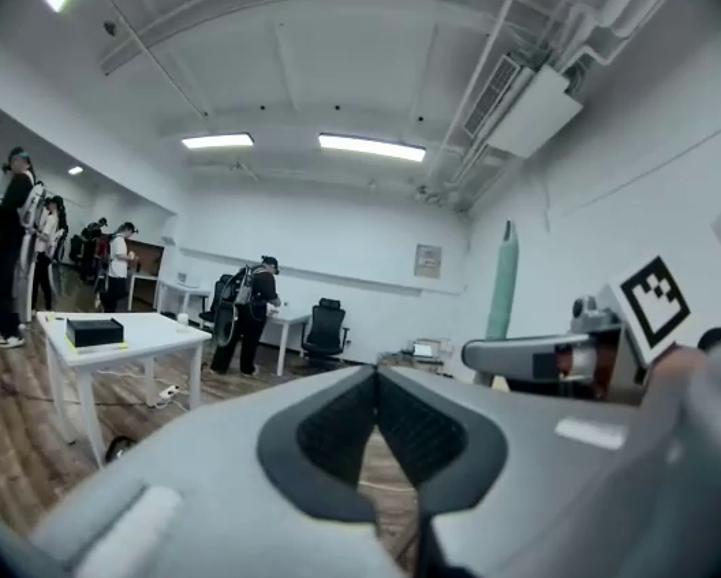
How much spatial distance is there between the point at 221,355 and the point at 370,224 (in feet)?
9.249

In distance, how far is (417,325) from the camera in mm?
3304

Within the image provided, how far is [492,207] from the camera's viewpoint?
2.541m

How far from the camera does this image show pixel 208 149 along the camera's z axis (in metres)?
2.735

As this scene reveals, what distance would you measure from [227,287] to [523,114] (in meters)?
3.448

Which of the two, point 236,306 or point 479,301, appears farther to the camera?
point 479,301

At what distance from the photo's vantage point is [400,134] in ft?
7.206

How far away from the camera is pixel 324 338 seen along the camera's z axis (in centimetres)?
292.6

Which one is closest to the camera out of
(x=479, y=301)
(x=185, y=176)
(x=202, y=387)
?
(x=202, y=387)

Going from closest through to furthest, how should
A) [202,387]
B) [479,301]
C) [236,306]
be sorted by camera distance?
[202,387], [236,306], [479,301]

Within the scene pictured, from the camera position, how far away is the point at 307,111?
205.7cm

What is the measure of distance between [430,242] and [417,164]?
128.4cm

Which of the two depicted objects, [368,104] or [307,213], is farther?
[307,213]

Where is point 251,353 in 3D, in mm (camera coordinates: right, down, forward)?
(-1295, 788, 2294)

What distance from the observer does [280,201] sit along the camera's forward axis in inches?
131.40

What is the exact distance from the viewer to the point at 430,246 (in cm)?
328.2

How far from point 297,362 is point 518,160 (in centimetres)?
414.9

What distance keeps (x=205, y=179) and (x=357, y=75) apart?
12.306ft

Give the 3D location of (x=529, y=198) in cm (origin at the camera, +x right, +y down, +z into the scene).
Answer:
(190.0, -97.4, 176.9)

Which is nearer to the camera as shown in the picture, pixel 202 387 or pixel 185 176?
pixel 202 387

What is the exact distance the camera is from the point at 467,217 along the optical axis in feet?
10.704

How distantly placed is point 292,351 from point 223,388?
160.8cm

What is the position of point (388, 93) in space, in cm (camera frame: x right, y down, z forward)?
(29.8, -215.5, 168.5)
